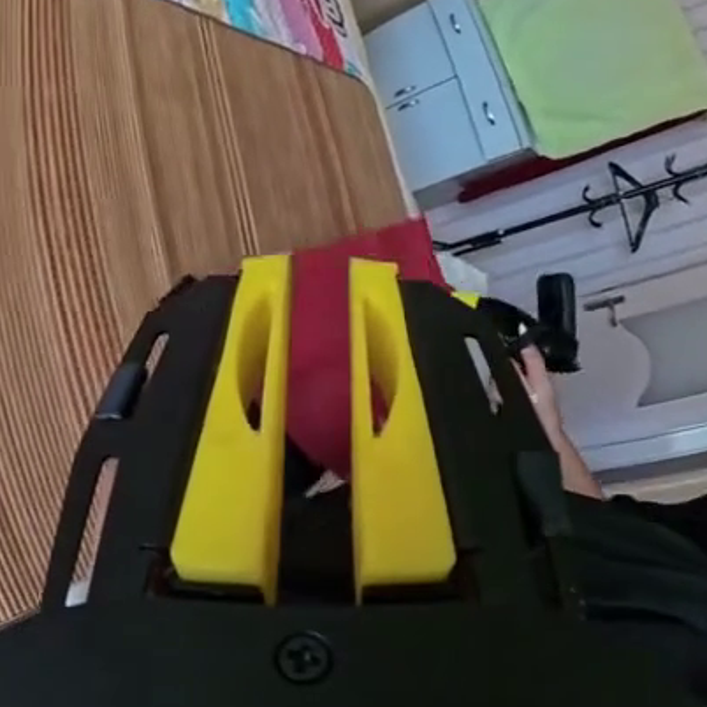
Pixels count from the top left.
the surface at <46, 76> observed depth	42.3 cm
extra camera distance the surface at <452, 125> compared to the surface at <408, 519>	176.3 cm
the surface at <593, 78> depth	168.4 cm
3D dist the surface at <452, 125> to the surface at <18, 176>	178.0 cm
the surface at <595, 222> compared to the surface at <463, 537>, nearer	The surface at <463, 537>
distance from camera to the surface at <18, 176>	39.5 cm
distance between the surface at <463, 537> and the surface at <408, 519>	0.8 cm
